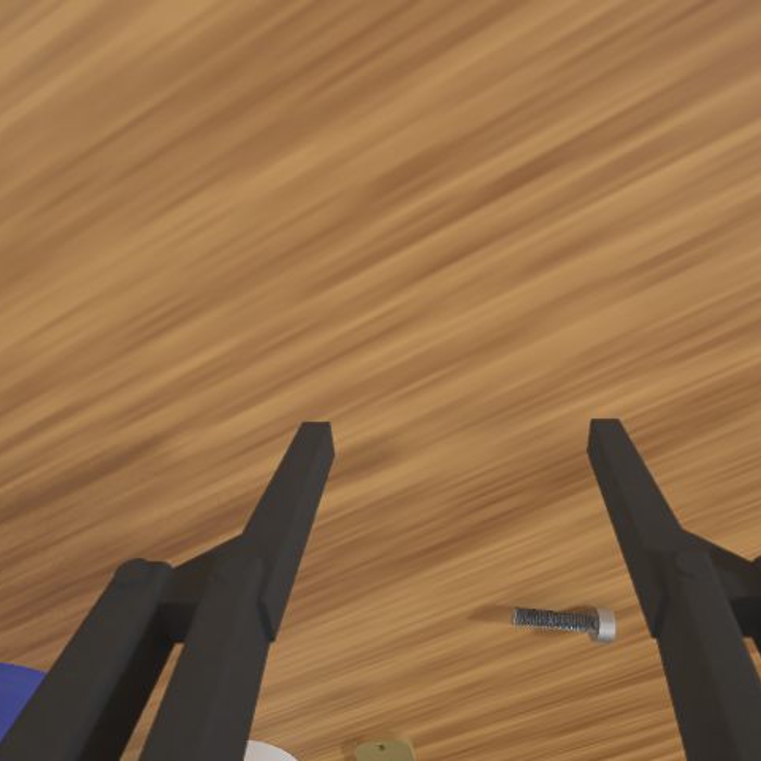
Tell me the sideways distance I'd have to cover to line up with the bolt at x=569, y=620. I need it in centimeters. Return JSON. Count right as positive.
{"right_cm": 3.7}
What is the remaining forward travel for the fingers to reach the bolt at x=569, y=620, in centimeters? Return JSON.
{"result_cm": 2.2}
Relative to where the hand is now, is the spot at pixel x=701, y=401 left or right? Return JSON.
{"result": "right"}
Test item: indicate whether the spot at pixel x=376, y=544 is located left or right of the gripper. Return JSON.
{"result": "left"}
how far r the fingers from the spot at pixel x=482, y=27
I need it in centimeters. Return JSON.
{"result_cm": 8.6}
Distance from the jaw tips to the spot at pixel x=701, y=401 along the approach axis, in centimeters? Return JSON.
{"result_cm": 3.1}
